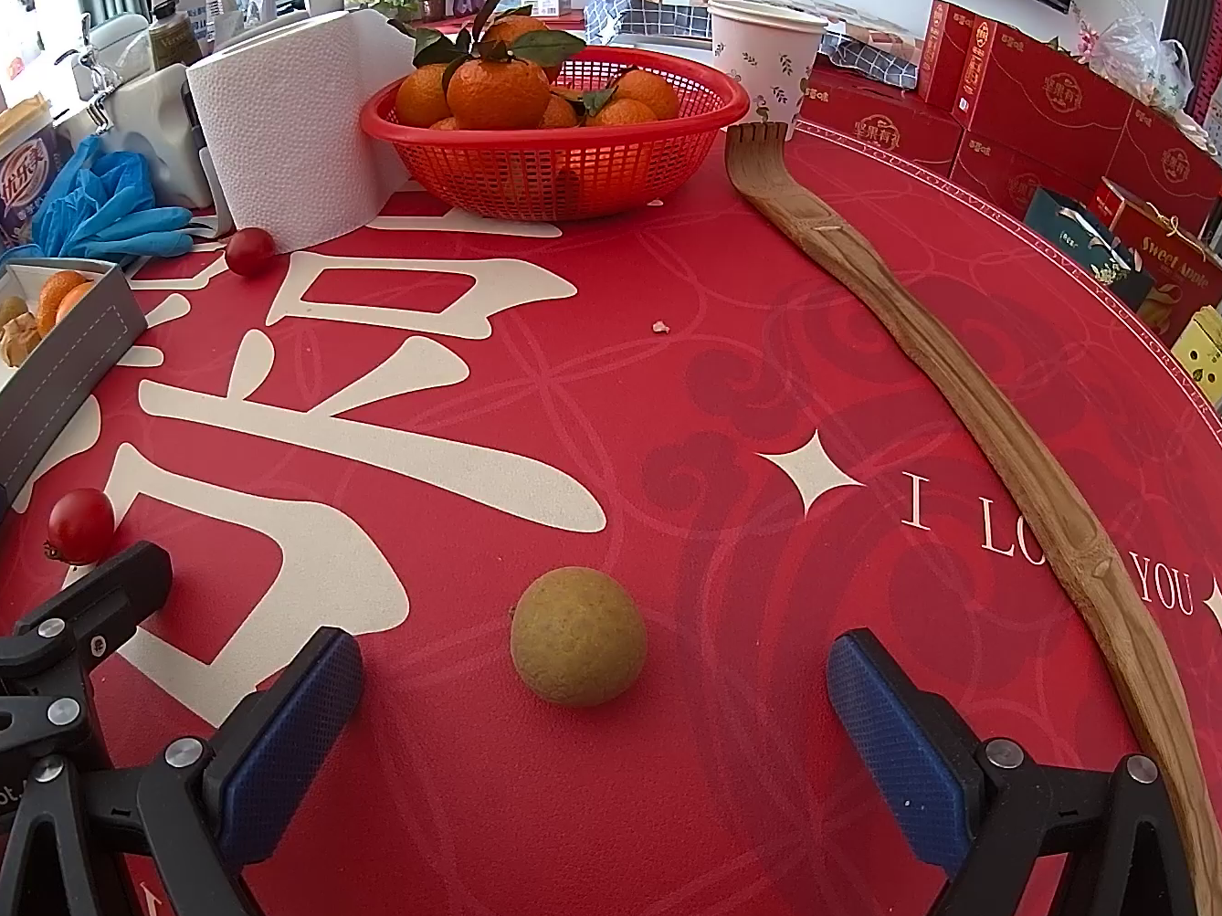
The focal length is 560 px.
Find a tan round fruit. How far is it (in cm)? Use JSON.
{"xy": [579, 639], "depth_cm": 9.3}
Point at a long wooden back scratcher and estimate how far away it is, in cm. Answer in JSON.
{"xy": [1041, 487], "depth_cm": 12.8}
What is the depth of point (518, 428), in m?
0.15
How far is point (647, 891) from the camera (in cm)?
8.4
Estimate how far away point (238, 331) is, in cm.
17.9
